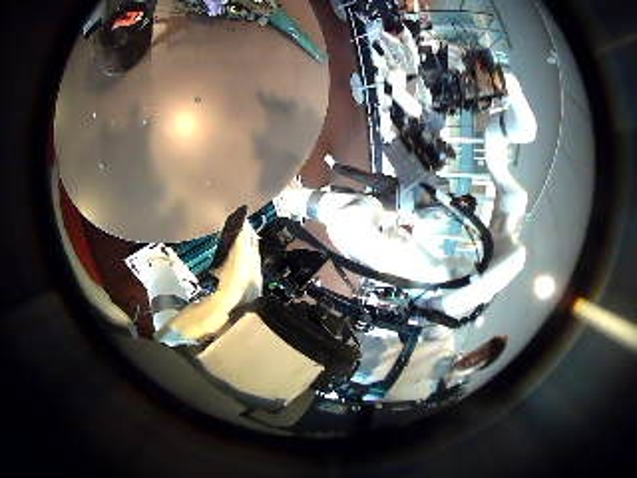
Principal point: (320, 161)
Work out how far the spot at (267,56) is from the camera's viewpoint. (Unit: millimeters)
In camera coordinates, the spot at (267,56) has a depth of 330 millimeters.
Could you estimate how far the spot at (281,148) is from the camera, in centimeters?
The spot at (281,148) lies at roughly 39.4 centimeters from the camera.
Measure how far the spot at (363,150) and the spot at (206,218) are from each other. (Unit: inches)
The actual distance between the spot at (363,150) and the spot at (206,218) is close to 116.2 inches.
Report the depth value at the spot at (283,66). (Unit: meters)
The spot at (283,66) appears at a camera distance of 0.375 meters.
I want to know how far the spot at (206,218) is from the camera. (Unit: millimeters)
The camera is separated from the spot at (206,218) by 244 millimeters.
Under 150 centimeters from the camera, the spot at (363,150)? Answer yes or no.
No.
